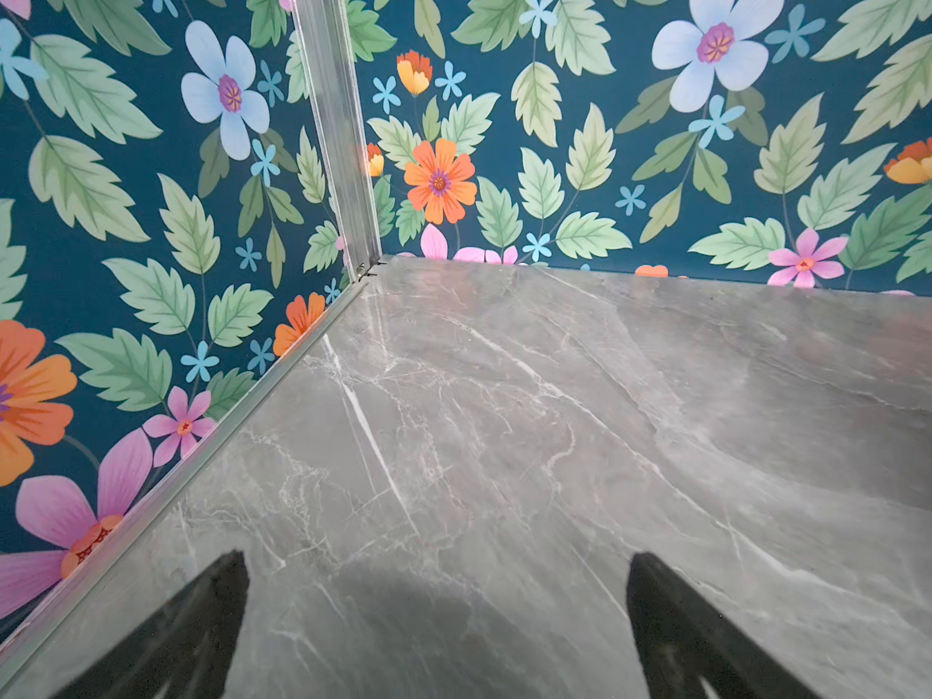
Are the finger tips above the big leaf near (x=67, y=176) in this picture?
no
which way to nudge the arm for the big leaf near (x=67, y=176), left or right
left
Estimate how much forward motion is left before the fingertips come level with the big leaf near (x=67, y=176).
19.3 centimetres
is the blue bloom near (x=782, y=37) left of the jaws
no
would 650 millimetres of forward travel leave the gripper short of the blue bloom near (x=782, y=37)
no
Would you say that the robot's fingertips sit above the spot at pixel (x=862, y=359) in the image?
no
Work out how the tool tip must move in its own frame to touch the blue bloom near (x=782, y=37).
right 27.4 centimetres, up 15.9 centimetres, forward 31.3 centimetres
